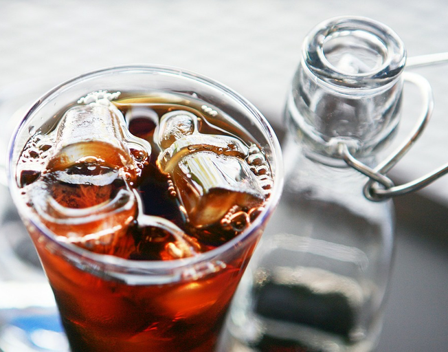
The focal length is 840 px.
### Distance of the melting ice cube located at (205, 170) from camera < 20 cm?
no

